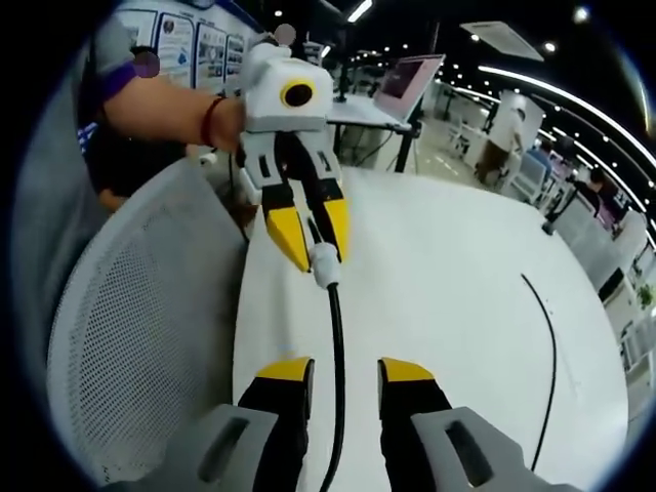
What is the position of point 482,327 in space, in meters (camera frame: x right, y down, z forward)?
(0.223, 0.110, 0.268)

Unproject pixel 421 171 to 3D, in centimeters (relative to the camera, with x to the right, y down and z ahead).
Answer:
(119.9, -119.5, 276.4)

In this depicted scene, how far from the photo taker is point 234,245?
309mm

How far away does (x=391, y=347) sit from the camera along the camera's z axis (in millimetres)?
239

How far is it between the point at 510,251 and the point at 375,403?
0.487m

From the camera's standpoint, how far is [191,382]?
0.157 m

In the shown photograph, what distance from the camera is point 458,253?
378mm

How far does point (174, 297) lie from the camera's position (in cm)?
18.1

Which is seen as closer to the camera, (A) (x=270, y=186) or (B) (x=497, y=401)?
(A) (x=270, y=186)

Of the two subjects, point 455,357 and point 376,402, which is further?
point 455,357

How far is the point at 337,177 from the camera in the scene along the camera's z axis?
16.9cm

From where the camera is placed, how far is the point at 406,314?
275mm

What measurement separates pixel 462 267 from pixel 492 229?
0.784 feet

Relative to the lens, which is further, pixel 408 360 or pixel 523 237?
pixel 523 237

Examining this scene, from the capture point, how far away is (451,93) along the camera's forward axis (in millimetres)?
3942

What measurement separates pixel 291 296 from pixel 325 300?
0.144ft

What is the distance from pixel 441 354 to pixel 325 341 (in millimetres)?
150
